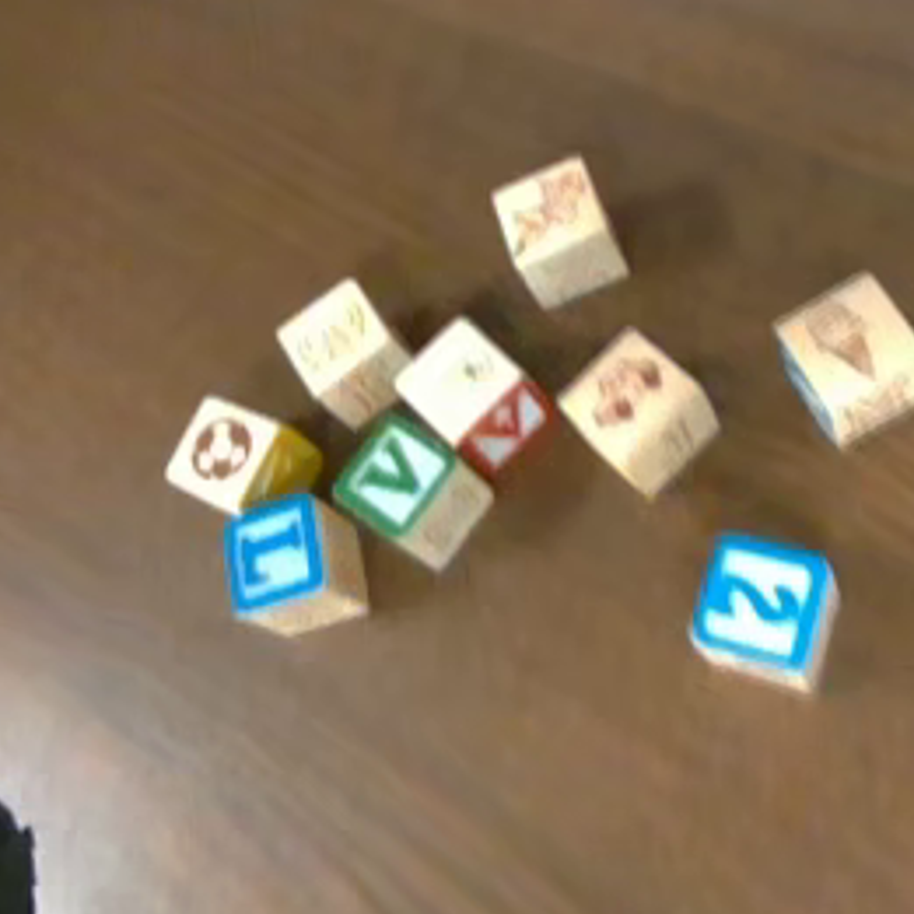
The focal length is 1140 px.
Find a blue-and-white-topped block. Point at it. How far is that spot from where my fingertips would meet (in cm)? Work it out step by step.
Where the fingertips would meet: at (568, 865), depth ≈ 9.5 cm
Blue-and-white-topped block: at (765, 614), depth ≈ 28.6 cm
Ahead = object depth − fingertip depth = 28.6 − 9.5 = 19.1 cm
Right of the fingertips ≈ 4.9 cm
Down from the fingertips ≈ 0.7 cm
Total distance = √(ahead² + right² + down²) = √(19.1² + 4.9² + 0.7²) = 19.7 cm
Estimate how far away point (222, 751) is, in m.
0.35
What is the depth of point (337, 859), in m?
0.33
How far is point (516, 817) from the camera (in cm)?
31.7
